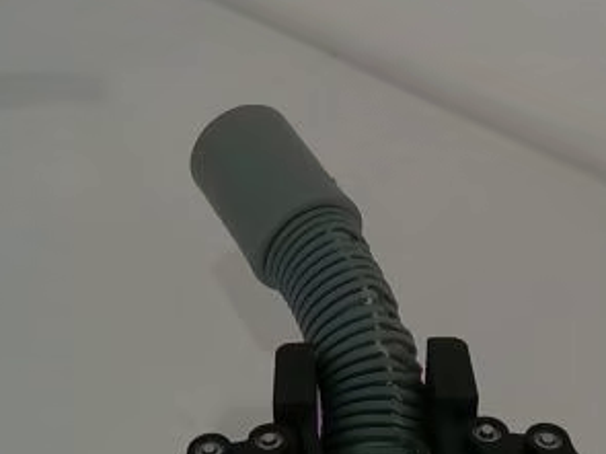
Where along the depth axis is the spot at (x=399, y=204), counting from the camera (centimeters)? Approximately 35.4 centimeters.
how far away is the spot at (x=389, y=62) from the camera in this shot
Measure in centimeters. The camera is 43.6 centimeters from the spot at (x=389, y=62).
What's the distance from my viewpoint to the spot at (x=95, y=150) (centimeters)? About 36.4 centimeters.
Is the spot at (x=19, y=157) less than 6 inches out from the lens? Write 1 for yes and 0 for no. 0
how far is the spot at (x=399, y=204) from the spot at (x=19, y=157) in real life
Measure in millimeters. Around 167 millimeters, point to point.
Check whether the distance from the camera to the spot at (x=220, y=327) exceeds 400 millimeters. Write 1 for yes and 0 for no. 0
